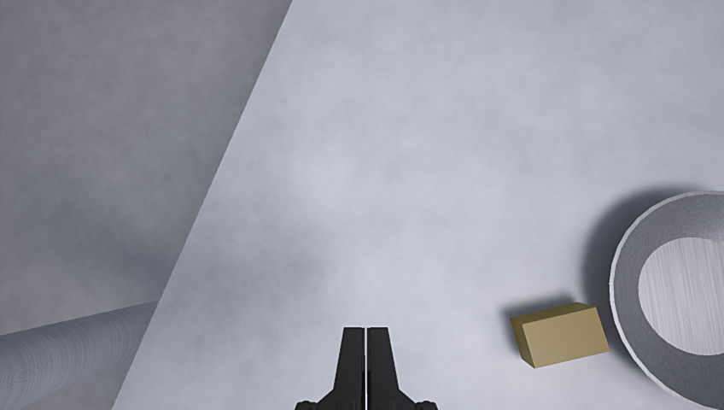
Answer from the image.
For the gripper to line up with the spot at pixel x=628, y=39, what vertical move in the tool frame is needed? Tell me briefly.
Around 172 mm up, I think.
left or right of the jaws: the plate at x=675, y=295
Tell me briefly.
Right!
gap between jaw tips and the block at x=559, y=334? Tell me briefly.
Around 178 mm to the block at x=559, y=334.
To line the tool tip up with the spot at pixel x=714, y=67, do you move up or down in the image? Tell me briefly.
Move up in the image.
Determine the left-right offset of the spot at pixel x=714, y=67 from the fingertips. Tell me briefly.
From here, 318 mm to the right.
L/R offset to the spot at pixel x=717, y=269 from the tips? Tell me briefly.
About 293 mm to the right.
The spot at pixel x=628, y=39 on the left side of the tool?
No
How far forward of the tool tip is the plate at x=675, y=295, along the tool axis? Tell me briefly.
About 105 mm along the axis.
